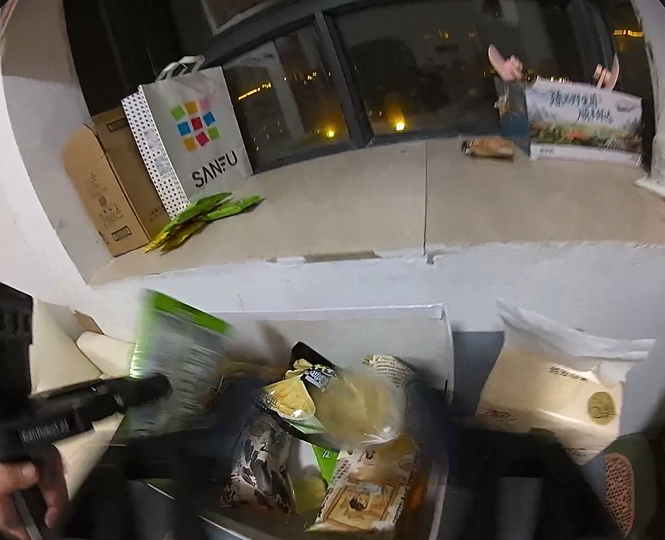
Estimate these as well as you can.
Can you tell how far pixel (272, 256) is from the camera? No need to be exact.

I'd estimate 36cm.

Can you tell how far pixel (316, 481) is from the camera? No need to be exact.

I'd estimate 22cm.

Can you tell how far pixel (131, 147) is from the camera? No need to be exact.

I'd estimate 57cm.

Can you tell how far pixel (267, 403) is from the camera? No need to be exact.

I'd estimate 25cm.

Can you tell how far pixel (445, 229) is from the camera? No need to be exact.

I'd estimate 30cm.

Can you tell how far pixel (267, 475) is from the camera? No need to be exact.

I'd estimate 20cm.

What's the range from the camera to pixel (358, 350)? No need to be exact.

Close to 27cm.

